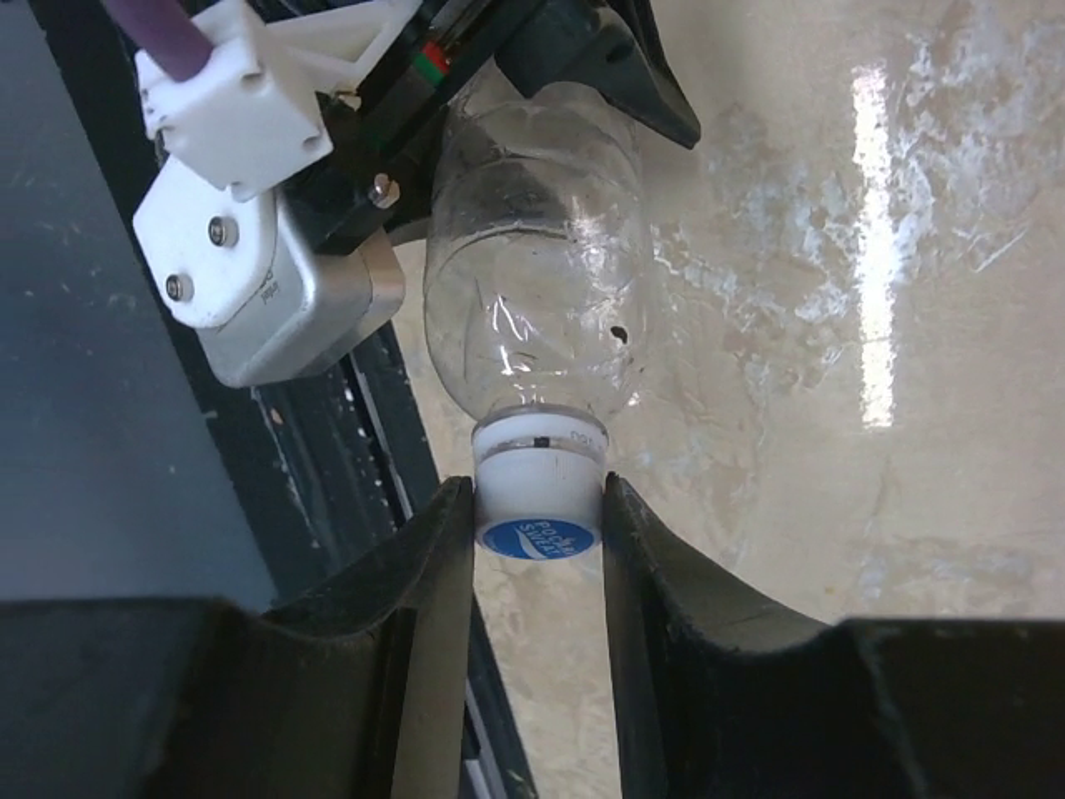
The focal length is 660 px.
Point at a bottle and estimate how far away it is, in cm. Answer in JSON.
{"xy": [538, 308], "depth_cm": 15.2}
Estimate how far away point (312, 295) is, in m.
0.12
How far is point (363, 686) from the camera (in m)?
0.05
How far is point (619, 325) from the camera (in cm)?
15.5
